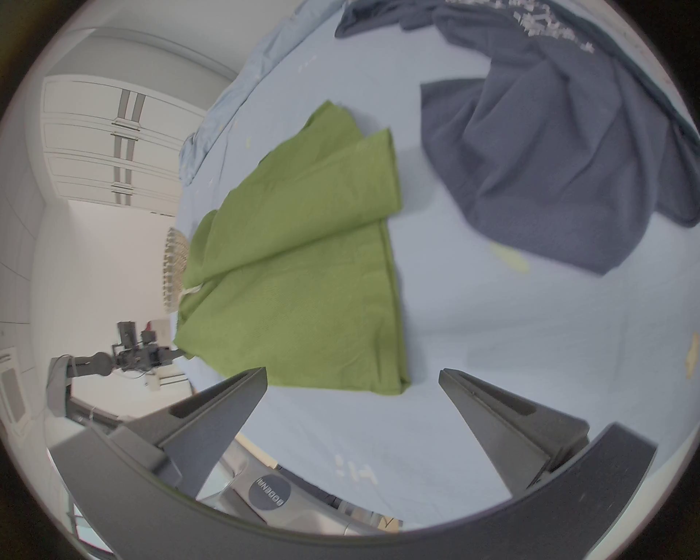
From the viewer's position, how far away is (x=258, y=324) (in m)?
0.192

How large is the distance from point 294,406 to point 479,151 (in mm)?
265

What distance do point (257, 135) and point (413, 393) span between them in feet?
1.483

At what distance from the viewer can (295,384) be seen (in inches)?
6.51

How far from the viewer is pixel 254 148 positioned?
0.282 meters

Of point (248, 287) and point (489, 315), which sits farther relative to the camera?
point (248, 287)

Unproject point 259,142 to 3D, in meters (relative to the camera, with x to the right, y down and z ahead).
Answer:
(-0.162, -0.246, 0.274)

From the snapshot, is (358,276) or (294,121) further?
(294,121)

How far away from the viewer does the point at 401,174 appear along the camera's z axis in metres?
0.128

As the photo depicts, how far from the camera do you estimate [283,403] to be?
189 millimetres

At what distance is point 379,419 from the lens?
125mm

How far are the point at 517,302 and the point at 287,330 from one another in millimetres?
178

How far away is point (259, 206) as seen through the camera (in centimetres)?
17.6

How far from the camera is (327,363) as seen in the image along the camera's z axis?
0.487 feet

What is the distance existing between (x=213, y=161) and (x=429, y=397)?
2.541 feet

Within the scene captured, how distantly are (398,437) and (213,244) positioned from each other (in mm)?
289

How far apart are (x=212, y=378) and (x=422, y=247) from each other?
488 mm

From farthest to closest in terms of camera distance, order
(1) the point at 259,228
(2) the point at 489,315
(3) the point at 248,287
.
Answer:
1. (3) the point at 248,287
2. (1) the point at 259,228
3. (2) the point at 489,315

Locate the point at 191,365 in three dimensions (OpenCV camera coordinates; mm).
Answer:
(-531, 289, 487)

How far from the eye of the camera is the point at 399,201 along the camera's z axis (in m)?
0.112

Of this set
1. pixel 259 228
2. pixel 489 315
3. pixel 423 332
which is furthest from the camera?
pixel 259 228

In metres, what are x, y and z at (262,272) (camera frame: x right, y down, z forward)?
(-0.096, -0.008, 0.198)
